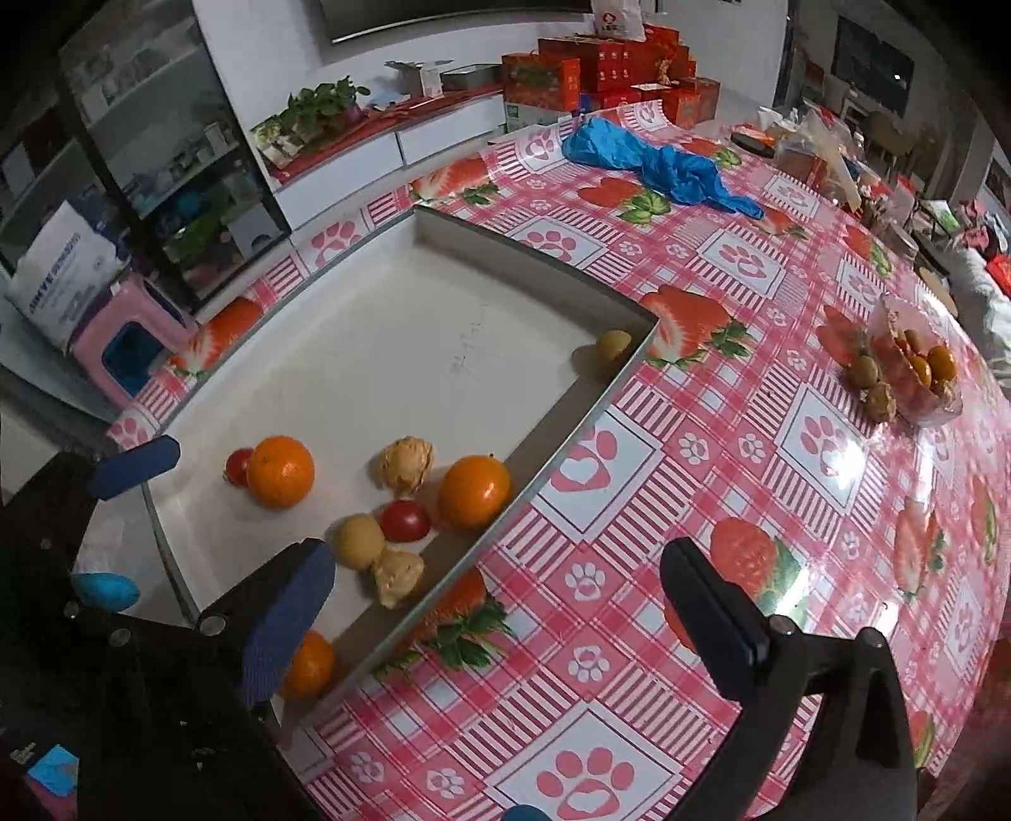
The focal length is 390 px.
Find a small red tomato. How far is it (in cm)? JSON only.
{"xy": [405, 520], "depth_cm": 17.3}
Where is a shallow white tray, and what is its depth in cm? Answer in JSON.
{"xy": [443, 331], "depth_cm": 24.4}
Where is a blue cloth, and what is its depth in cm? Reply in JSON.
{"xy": [686, 178], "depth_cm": 30.5}
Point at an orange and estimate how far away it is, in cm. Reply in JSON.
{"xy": [282, 472], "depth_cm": 17.7}
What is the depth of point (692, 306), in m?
0.24
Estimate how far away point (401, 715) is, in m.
0.15
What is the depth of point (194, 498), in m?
0.21
